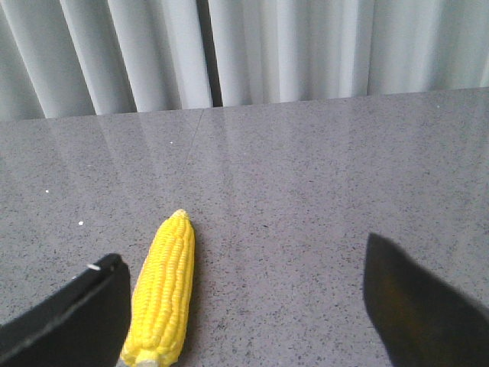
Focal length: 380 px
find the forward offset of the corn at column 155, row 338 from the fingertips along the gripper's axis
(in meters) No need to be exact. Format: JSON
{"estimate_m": 0.12}

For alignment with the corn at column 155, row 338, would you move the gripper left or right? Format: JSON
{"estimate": "left"}

